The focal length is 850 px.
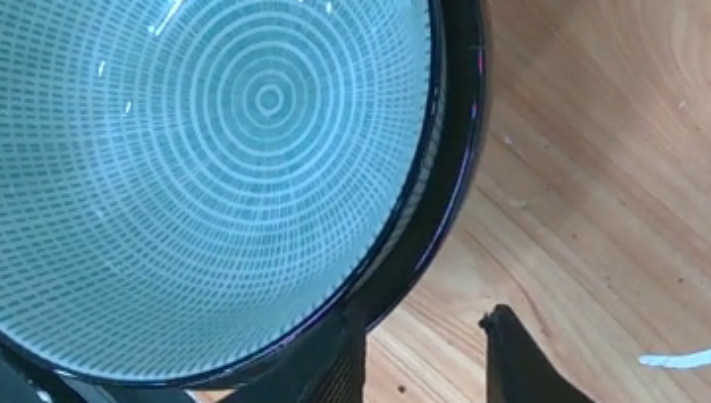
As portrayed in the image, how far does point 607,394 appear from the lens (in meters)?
0.213

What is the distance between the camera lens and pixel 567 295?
212 millimetres

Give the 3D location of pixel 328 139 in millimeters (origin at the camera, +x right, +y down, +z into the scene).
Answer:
(-5, -14, 191)

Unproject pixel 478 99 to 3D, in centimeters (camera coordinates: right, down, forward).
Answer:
(2.1, -1.7, 14.4)

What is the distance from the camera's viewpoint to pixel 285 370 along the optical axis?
114 mm

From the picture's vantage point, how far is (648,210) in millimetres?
202

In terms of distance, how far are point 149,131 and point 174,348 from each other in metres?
0.051

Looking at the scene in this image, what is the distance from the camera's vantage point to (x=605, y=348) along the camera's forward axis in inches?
8.31

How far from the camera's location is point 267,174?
19.2cm

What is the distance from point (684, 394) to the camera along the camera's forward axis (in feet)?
0.676

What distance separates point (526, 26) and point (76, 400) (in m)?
0.180

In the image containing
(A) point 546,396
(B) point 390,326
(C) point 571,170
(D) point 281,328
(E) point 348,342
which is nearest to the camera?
(A) point 546,396

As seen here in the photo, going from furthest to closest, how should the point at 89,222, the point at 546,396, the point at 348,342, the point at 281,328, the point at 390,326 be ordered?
the point at 390,326 → the point at 89,222 → the point at 281,328 → the point at 348,342 → the point at 546,396

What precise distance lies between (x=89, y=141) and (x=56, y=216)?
18 millimetres

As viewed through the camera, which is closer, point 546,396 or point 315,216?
point 546,396

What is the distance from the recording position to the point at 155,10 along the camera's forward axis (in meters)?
0.188

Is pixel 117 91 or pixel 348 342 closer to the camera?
pixel 348 342

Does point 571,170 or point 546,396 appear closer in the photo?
point 546,396

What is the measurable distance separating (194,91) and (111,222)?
0.034m

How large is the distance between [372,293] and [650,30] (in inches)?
3.84

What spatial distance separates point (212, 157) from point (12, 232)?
1.68 inches

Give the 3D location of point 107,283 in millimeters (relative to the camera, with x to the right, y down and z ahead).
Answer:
(-49, 17, 177)

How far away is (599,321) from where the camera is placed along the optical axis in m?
0.210
